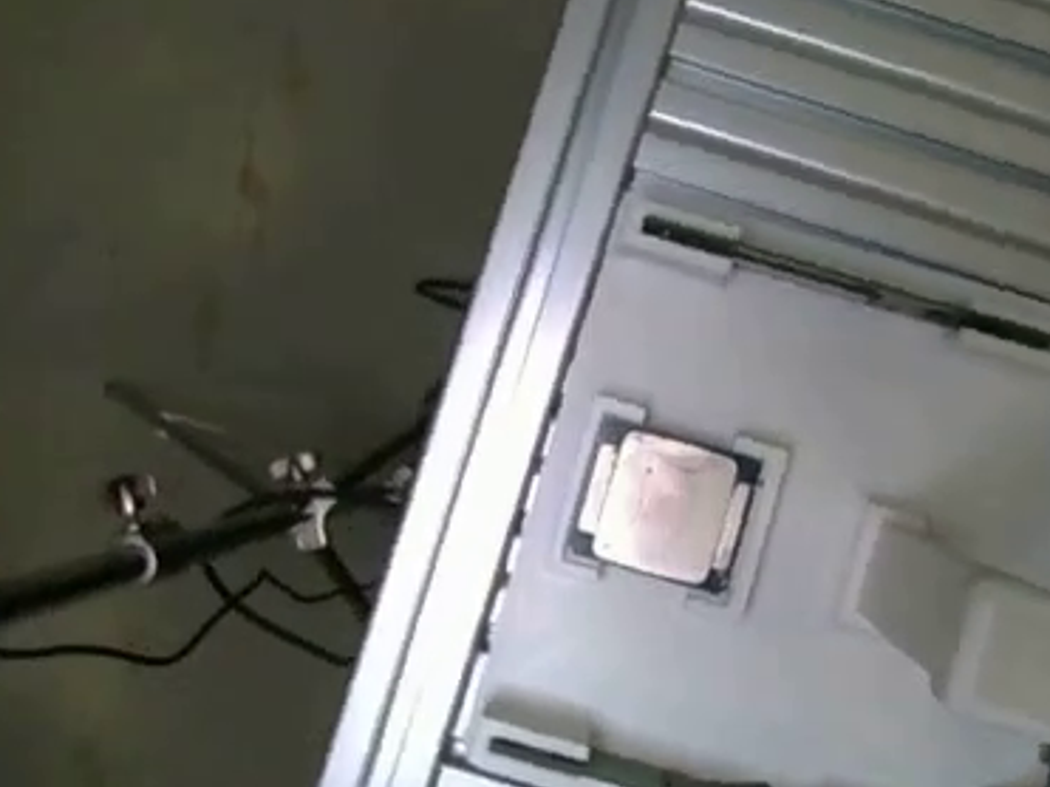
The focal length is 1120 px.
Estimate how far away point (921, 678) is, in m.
0.360
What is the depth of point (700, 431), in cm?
36.1
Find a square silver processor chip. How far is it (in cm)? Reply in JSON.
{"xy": [663, 505], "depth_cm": 34.7}
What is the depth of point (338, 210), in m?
1.239
